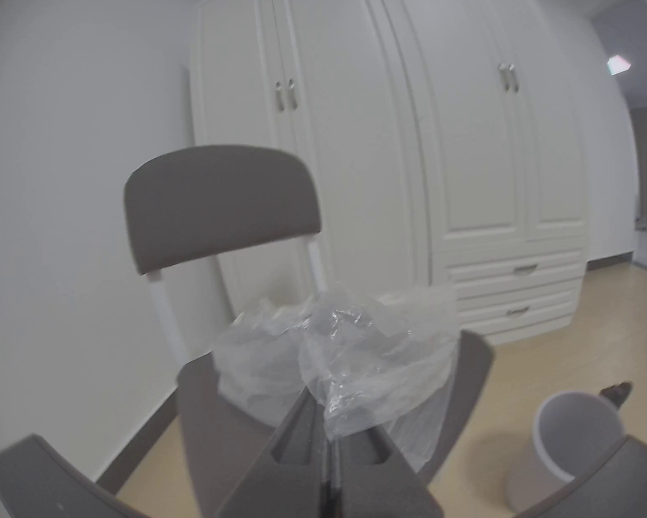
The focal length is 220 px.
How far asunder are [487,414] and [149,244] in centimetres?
94.6

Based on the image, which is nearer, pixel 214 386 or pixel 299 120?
pixel 214 386

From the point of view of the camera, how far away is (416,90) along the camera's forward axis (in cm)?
56.1

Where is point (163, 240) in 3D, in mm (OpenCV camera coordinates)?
(-258, -32, 301)

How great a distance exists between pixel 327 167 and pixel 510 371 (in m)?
0.99

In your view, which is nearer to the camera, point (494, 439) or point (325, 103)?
point (494, 439)

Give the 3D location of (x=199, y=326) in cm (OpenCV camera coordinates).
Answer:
(-58.7, 31.5, 90.7)

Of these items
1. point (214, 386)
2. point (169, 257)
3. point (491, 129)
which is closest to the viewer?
point (214, 386)

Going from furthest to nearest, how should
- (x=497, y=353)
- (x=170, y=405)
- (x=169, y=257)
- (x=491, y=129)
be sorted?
(x=497, y=353) > (x=170, y=405) > (x=491, y=129) > (x=169, y=257)

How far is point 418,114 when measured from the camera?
583mm

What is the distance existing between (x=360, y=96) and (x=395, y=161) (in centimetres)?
24.2

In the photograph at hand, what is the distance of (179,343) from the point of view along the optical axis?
319 millimetres

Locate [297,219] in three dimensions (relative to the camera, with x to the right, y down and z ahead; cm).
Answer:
(-5.6, -8.5, 46.3)

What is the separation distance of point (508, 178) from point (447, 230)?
0.988 feet

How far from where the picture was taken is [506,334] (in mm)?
715

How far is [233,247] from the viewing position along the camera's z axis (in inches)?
15.15

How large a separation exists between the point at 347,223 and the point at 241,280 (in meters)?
0.47

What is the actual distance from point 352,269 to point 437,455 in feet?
2.08

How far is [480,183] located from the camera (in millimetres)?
603

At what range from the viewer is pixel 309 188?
483 millimetres

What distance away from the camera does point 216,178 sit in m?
0.36

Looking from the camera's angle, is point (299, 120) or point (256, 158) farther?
point (299, 120)

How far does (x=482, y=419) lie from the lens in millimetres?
451
